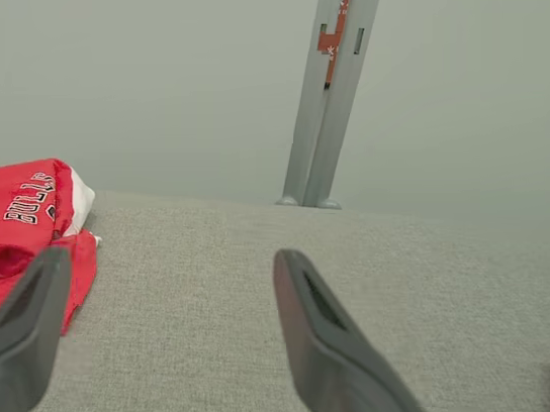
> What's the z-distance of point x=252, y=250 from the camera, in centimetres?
Approximately 38.6 centimetres.
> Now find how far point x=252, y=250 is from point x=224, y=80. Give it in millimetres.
409 millimetres or so.
